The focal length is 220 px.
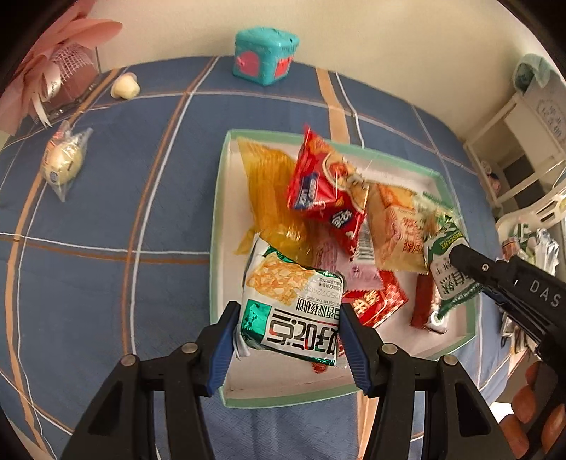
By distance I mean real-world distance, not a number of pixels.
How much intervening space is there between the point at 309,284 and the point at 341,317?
25mm

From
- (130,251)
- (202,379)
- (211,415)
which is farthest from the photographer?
(130,251)

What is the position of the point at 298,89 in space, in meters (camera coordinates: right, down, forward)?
(0.020, -0.254, 0.280)

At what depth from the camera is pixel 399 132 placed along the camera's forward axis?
305 millimetres

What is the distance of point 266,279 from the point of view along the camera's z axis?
0.110 meters

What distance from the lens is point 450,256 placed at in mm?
137

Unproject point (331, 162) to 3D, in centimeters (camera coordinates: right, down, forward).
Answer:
(2.8, -5.3, 12.5)

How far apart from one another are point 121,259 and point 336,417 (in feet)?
0.801

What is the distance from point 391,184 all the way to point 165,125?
29.8 cm

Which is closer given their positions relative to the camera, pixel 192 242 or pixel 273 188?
pixel 273 188

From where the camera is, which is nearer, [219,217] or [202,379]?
[202,379]

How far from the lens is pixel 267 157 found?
163 mm

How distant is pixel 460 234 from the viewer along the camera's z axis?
0.141 metres

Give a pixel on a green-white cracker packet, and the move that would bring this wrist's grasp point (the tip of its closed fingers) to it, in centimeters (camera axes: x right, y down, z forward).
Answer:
[292, 304], offset (0.3, -0.7, -2.4)

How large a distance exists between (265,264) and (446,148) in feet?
1.663

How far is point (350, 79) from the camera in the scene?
0.343m

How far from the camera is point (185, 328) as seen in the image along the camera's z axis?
153mm

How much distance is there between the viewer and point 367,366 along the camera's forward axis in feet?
0.225
